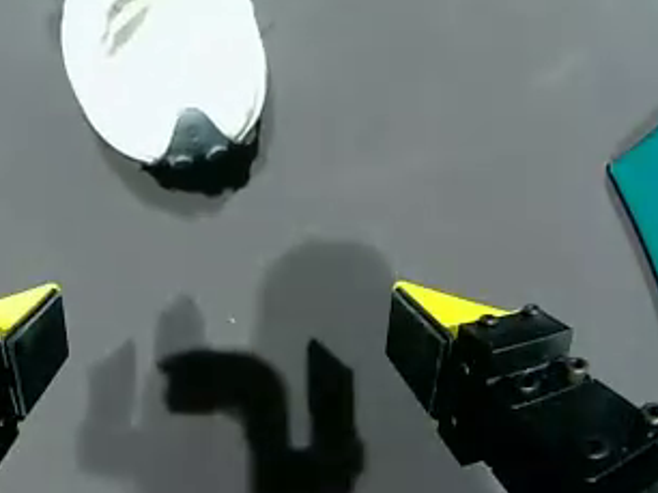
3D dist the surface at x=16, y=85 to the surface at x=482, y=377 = 30.2 centimetres
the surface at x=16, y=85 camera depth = 23.1 centimetres
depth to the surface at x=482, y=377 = 8.1 centimetres
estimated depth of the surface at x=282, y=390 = 22.0 centimetres
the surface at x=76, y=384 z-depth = 20.2 centimetres
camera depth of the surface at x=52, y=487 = 18.7 centimetres
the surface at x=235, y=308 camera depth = 22.5 centimetres
